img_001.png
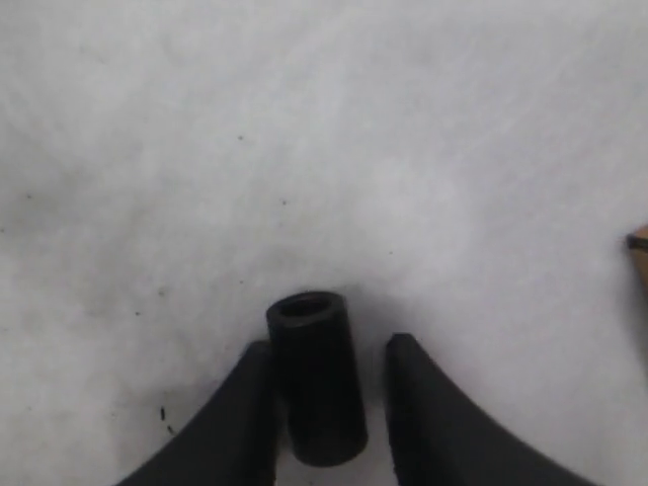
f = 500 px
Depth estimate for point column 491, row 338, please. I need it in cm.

~11.7cm

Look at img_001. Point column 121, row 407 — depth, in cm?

~11.3cm

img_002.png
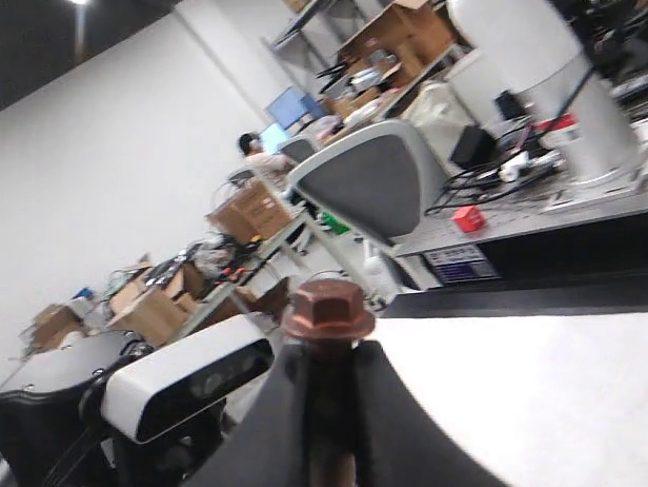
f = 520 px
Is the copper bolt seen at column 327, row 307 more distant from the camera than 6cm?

yep

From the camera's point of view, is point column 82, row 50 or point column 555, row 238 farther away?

point column 82, row 50

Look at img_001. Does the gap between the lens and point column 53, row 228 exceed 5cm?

yep

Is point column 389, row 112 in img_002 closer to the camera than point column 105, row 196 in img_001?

nope

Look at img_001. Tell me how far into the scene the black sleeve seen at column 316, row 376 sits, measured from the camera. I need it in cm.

~9.9cm

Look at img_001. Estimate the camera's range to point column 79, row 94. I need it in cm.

~9.8cm

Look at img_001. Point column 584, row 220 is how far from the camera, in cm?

~11.2cm

